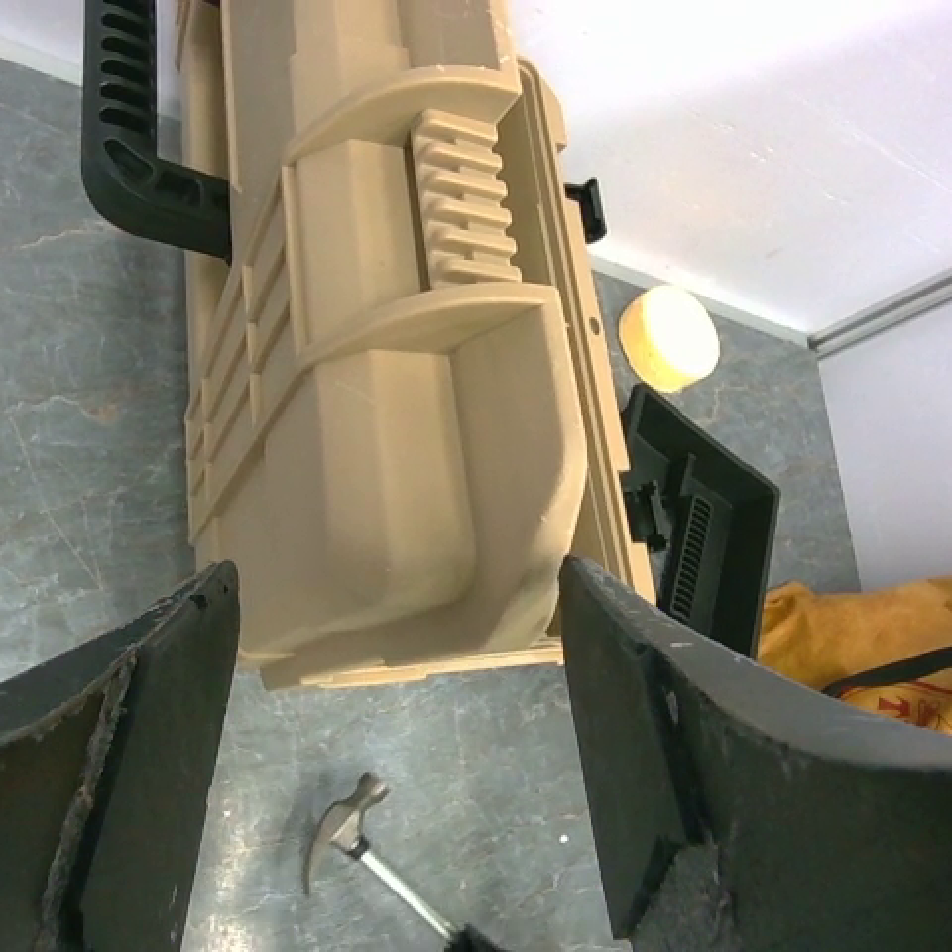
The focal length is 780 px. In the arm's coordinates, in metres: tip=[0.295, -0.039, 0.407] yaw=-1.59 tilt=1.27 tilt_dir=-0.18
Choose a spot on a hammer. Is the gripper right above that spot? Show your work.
Hammer: pixel (342, 822)
Going straight down, the gripper lands at: (364, 596)
Error right in the picture ~ 0.160 m, ignoring height (the point only appears left of the landing spot because of the viewpoint)
Error up in the picture ~ -0.062 m
Picture right, in the arm's axes = (cos(yaw), sin(yaw)) = (cos(-1.59), sin(-1.59)) = (-0.019, -1.000)
Picture up, in the arm's axes = (-sin(yaw), cos(yaw)) = (1.000, -0.019)
Move = error right * picture right + error up * picture up = 0.160 * (-0.019, -1.000) + (-0.062) * (1.000, -0.019) = (-0.065, -0.159) m
Target = tip + move = (0.295, -0.039) + (-0.065, -0.159) = (0.230, -0.198) m
Distance to move = sqrt((-0.065)**2 + (-0.159)**2) = 0.172 m
Lined up (within 0.02 m)? 0.172 >= 0.02, so no
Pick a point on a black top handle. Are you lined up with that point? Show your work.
Black top handle: pixel (169, 203)
Going straight down, the gripper lands at: (364, 596)
Error right in the picture ~ -0.040 m
Error up in the picture ~ 0.143 m
Picture right, in the arm's axes = (cos(yaw), sin(yaw)) = (cos(-1.59), sin(-1.59)) = (-0.019, -1.000)
Picture up, in the arm's axes = (-sin(yaw), cos(yaw)) = (1.000, -0.019)
Move = error right * picture right + error up * picture up = -0.040 * (-0.019, -1.000) + 0.143 * (1.000, -0.019) = (0.144, 0.037) m
Target = tip + move = (0.295, -0.039) + (0.144, 0.037) = (0.439, -0.002) m
Distance to move = sqrt(0.144**2 + 0.037**2) = 0.149 m
Lined up (within 0.02 m)? 0.149 >= 0.02, so no
